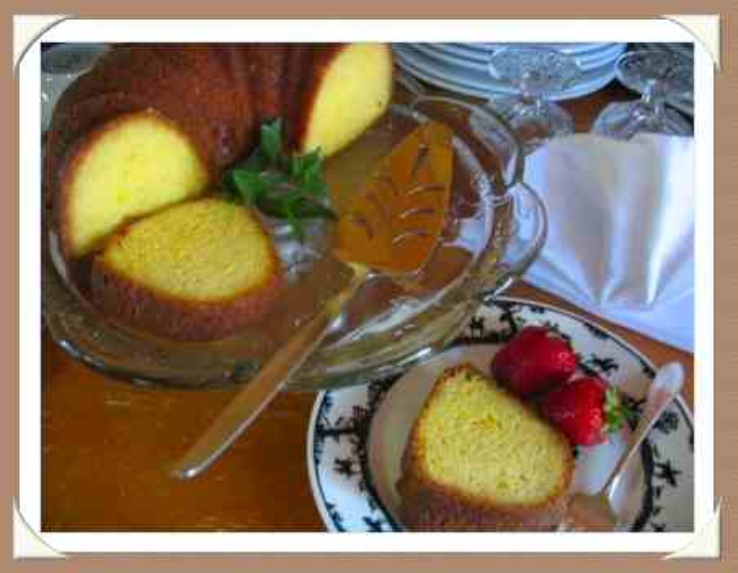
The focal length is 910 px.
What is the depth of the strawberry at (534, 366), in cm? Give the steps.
Endpoints: (495, 379), (569, 342)
Real span ≈ 6.0 cm
Span in pixels = √((569 − 495)² + (379 − 342)²) = 83 px
Distance = focal length × real span ÷ span in pixels = 910 × 6.0 ÷ 83 = 65.8 cm
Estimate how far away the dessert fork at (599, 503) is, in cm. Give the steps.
Endpoints: (665, 364), (583, 530)
Real span ≈ 12.7 cm
Span in pixels = √((665 − 583)² + (530 − 364)²) = 185 px
Distance = focal length × real span ÷ span in pixels = 910 × 12.7 ÷ 185 = 62.5 cm
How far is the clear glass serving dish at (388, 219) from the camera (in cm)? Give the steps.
Endpoints: (44, 288), (543, 212)
Real span ≈ 37.0 cm
Span in pixels = √((543 − 44)² + (288 − 212)²) = 505 px
Distance = focal length × real span ÷ span in pixels = 910 × 37.0 ÷ 505 = 66.7 cm
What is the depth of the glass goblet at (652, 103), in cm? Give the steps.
Endpoints: (591, 126), (693, 126)
Real span ≈ 10.5 cm
Span in pixels = 693 − 591 = 102 px
Distance = focal length × real span ÷ span in pixels = 910 × 10.5 ÷ 102 = 93.7 cm
